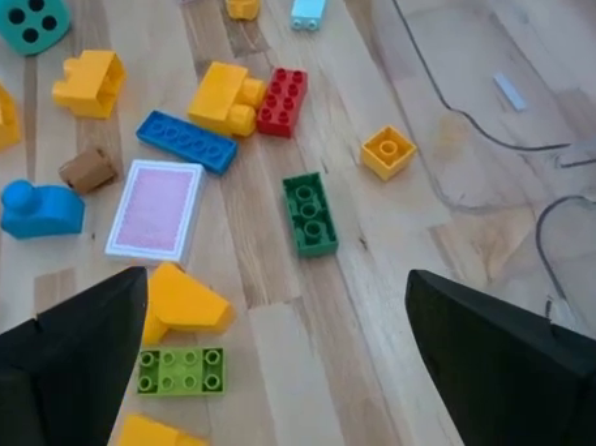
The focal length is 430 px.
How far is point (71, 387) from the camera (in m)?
0.07
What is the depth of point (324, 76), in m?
0.42
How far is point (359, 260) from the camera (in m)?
0.34
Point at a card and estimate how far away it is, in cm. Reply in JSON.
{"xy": [154, 210], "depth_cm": 36.0}
